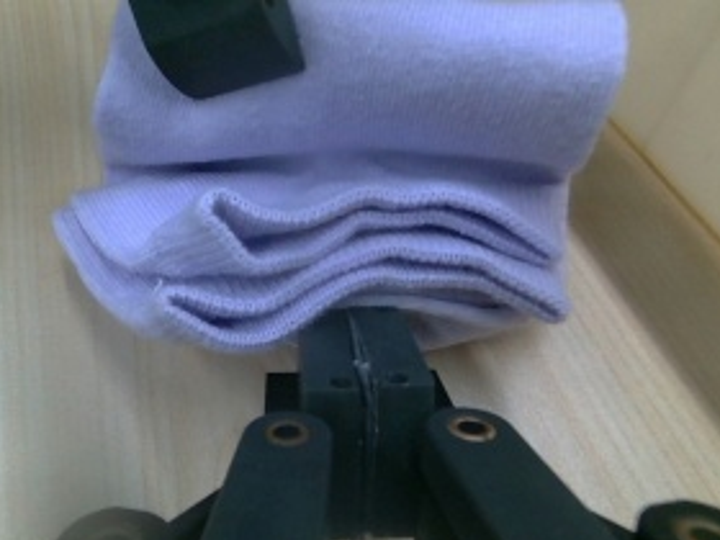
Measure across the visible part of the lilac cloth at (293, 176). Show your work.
Real span ~ 8.0 cm
Endpoints: (109, 176), (569, 176)
Span in pixels = 569 - 109 = 460 px
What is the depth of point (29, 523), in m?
0.10
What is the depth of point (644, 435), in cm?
10.5
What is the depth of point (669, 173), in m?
0.13
